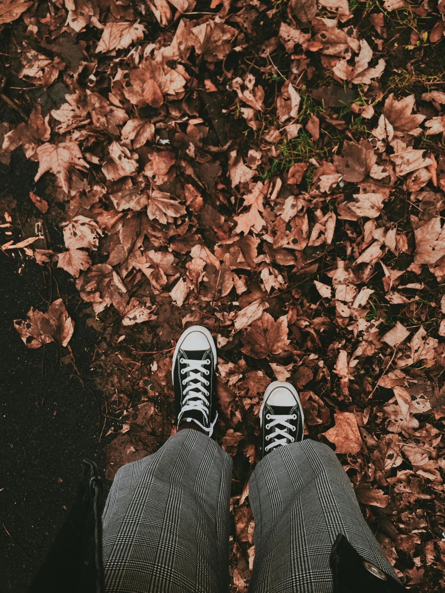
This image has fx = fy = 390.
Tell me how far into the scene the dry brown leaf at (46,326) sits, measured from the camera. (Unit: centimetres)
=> About 87.3cm.
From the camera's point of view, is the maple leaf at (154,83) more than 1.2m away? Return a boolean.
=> False
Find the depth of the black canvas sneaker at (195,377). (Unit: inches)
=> About 34.1in.
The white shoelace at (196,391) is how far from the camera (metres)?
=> About 0.867m.
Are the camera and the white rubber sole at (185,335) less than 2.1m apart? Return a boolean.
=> True
